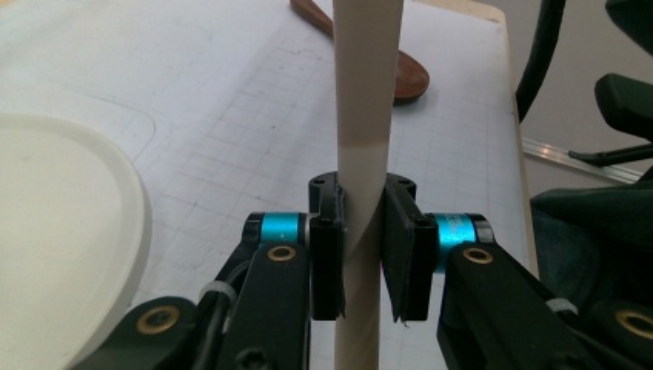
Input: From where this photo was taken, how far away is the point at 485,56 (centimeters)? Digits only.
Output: 38.2
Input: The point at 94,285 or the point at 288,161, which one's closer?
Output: point at 94,285
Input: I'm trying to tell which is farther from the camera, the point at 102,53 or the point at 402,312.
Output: point at 102,53
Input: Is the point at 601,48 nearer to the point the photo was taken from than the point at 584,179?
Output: Yep.
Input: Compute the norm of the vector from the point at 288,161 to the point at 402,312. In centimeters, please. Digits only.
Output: 17.9
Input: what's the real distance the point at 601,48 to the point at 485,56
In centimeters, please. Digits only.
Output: 94.9
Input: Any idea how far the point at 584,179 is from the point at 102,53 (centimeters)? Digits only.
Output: 149.2
